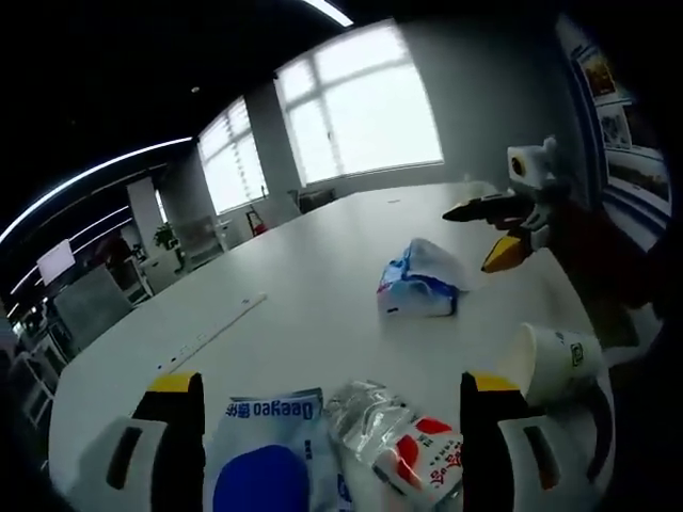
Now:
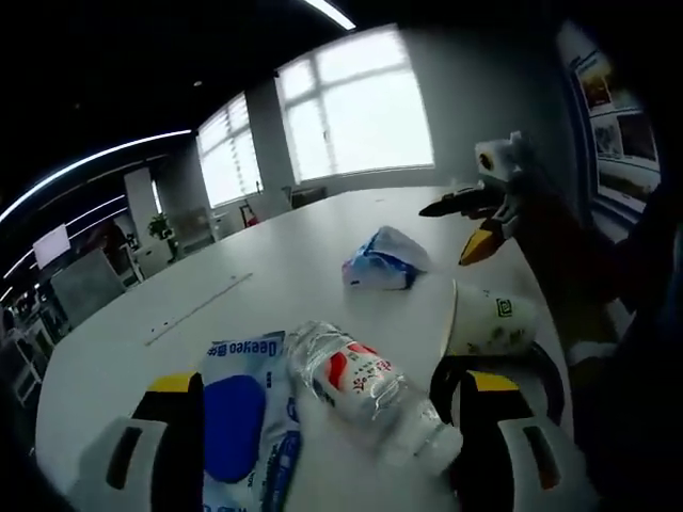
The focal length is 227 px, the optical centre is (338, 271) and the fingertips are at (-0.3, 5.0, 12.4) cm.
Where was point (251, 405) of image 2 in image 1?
[292, 484]
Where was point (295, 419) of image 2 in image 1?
[347, 499]
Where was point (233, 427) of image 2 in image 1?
[274, 508]
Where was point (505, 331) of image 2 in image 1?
[575, 378]
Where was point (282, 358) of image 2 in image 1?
[321, 422]
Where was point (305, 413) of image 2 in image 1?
[357, 488]
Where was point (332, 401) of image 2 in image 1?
[401, 492]
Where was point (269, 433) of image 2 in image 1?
out of view
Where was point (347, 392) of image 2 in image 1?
[423, 487]
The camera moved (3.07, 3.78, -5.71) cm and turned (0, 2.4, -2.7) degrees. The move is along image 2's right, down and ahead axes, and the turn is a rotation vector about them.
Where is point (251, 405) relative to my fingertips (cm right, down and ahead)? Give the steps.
Match in image 1: (292, 484)
Lens distortion: too large to triangulate
Estimated depth: about 16.4 cm
Right of the camera: about -7.7 cm
Down from the camera: about 11.9 cm
From the fingertips = (right, down, depth) - fingertips = (-7.7, 11.9, 16.4) - (-0.3, 5.0, 12.4) = (-7.4, 6.9, 4.0) cm
Is that point where the fingertips would close? no
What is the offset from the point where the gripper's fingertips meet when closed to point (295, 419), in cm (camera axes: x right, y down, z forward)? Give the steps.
Match in image 1: (347, 499)
Lens distortion: too large to triangulate
Estimated depth: about 15.3 cm
Right of the camera: about -3.5 cm
Down from the camera: about 12.0 cm
From the fingertips = (right, down, depth) - fingertips = (-3.5, 12.0, 15.3) - (-0.3, 5.0, 12.4) = (-3.2, 7.0, 2.9) cm
Is that point where the fingertips would close? no
